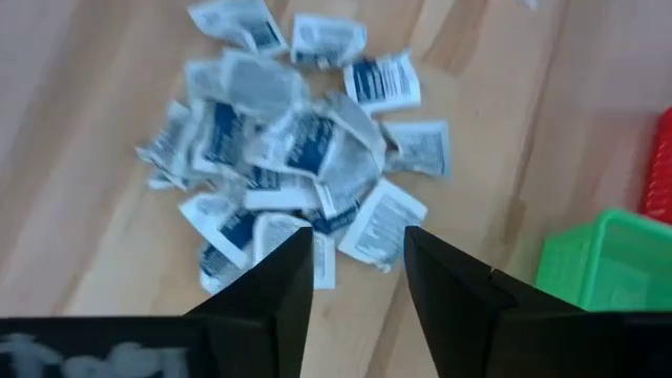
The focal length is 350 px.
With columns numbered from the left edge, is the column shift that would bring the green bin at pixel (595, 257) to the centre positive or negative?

Negative.

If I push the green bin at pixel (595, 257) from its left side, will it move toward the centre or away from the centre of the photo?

Away from the centre.

